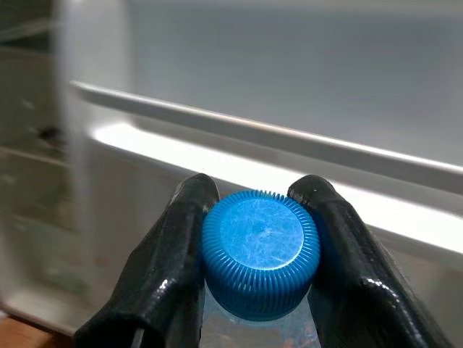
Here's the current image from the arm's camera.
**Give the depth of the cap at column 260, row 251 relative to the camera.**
Along the camera's viewing axis, the cap at column 260, row 251 is 6.7 cm out.

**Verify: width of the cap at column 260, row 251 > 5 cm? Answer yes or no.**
no

